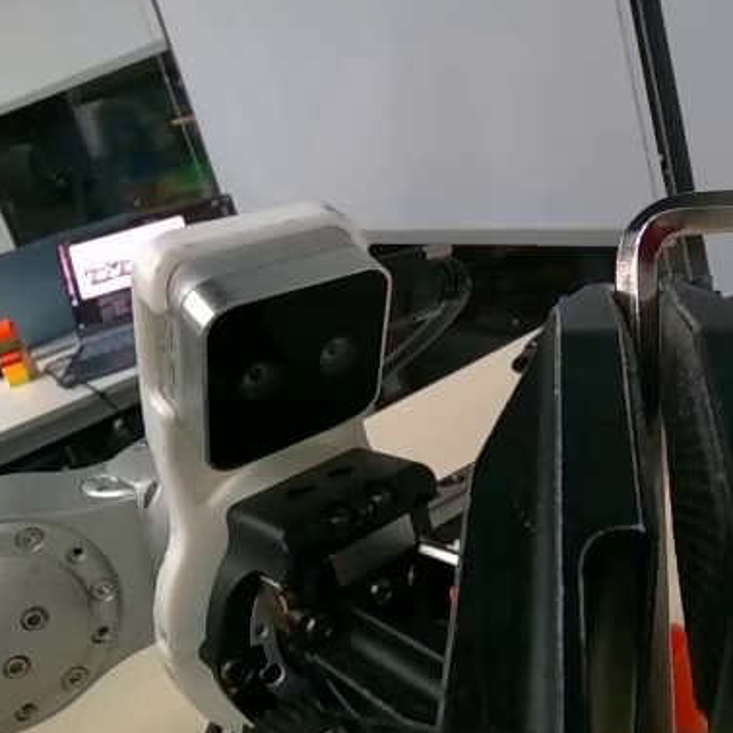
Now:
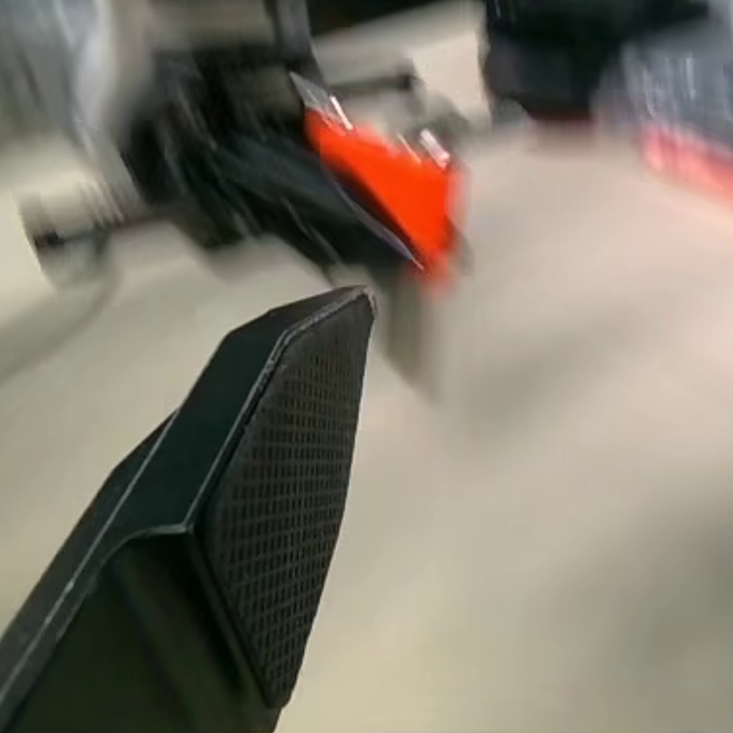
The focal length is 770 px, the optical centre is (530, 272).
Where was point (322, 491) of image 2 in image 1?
on the gripper
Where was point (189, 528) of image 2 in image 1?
on the gripper
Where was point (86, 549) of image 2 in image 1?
on the gripper
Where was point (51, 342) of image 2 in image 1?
out of view
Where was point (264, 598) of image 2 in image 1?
on the gripper
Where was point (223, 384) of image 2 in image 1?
on the gripper
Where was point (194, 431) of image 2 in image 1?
on the gripper
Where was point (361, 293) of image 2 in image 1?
on the gripper
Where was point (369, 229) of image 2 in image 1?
out of view
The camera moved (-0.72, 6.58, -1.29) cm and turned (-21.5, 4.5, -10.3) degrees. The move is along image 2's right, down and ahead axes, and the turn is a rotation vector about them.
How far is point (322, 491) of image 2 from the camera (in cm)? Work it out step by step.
Match in image 1: it moves with the camera, so can't triangulate
Estimated depth ≈ 8.1 cm
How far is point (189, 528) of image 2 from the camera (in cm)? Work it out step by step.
Match in image 1: it moves with the camera, so can't triangulate
Estimated depth ≈ 5.7 cm
